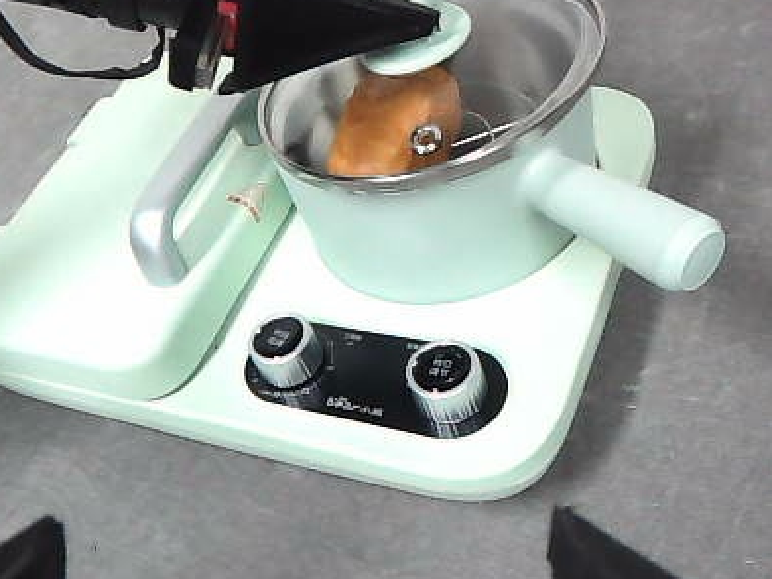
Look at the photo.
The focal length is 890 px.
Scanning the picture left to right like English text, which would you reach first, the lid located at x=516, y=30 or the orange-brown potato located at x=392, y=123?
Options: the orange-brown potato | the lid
the orange-brown potato
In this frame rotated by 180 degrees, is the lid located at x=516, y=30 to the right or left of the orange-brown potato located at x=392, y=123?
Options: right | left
left
